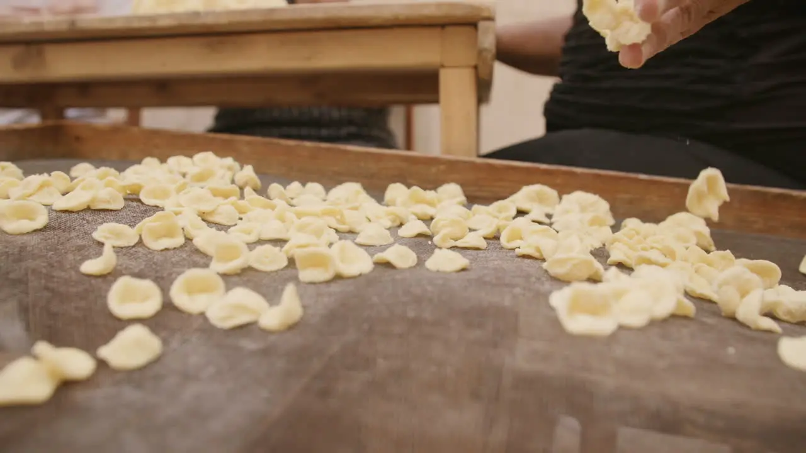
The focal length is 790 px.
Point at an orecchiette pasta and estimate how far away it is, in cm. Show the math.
Pixel: (196, 290)
Opposite edges: (171, 299), (223, 280)
Size in pixels = sqrt((223 - 171)^2 + (299 - 280)^2) = 55 px
Physical size: about 2.2 cm
Depth = focal length * physical size / size in pixels = 790 * 2.2 / 55 = 31.6 cm
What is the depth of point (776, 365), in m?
0.283
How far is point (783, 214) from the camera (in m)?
0.468
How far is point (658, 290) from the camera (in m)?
0.319
